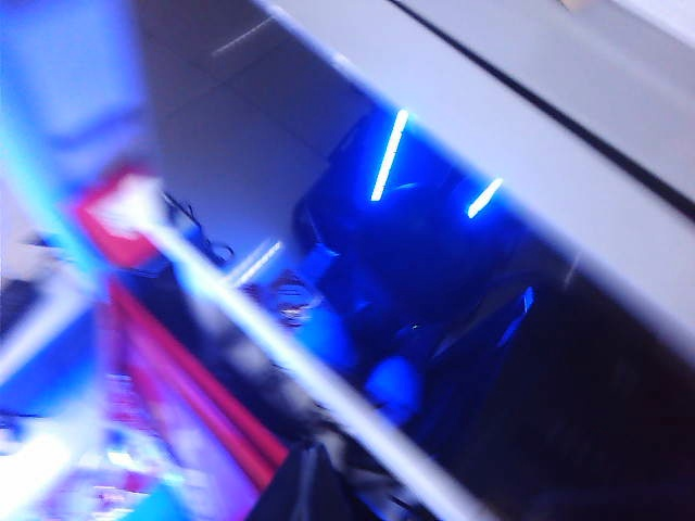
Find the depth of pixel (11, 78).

About 41.2 cm

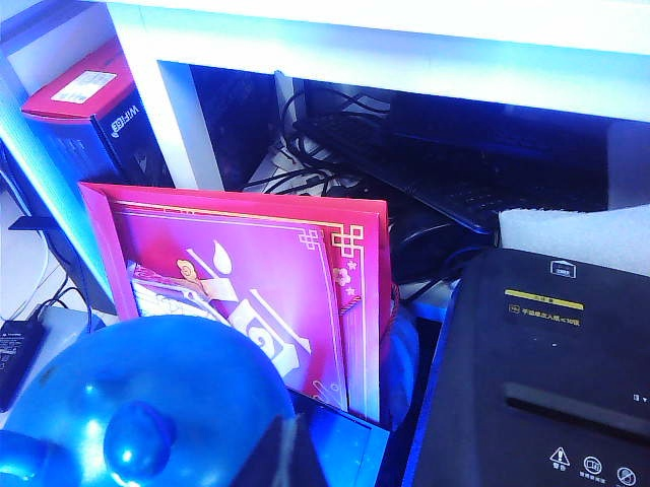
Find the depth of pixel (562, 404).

About 34.2 cm

